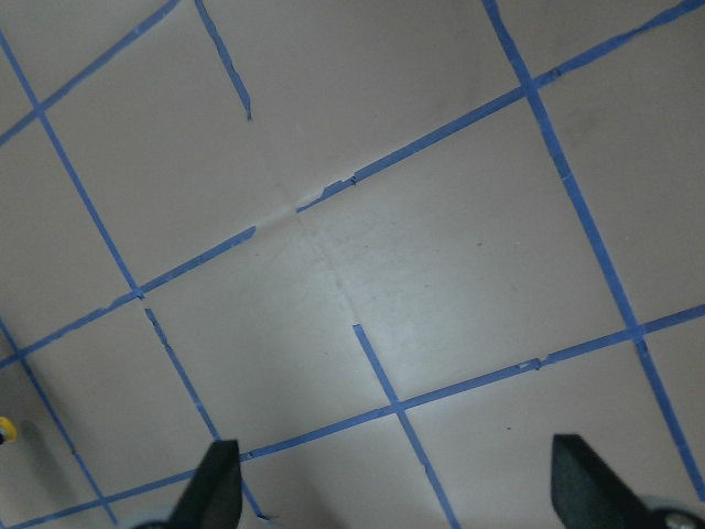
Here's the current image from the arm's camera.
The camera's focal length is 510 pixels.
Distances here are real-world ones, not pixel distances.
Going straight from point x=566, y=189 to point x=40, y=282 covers 25.1 inches.
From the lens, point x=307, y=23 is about 19.1 inches away.
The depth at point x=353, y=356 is 21.9 inches.
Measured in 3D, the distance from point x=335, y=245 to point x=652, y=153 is 11.7 inches.
